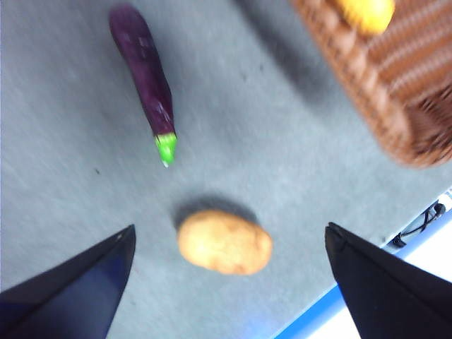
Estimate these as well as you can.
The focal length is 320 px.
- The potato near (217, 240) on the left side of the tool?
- Yes.
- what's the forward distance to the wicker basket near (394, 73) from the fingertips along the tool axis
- 0.19 m more.
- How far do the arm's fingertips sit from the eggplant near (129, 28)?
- roughly 0.27 m
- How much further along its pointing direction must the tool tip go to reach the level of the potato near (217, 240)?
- The potato near (217, 240) is 0.13 m ahead.
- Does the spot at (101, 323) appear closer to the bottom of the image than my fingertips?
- Yes.
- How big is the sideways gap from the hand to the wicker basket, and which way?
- I'd say 0.15 m right.
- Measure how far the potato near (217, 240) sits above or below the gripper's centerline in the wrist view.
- Looks like 0.09 m down.
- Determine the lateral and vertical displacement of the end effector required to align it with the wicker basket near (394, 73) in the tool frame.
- It's 0.15 m right and 0.05 m up in the gripper's frame.
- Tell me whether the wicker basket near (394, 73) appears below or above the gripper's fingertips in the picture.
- In the picture, the wicker basket near (394, 73) is above the gripper's fingertips.
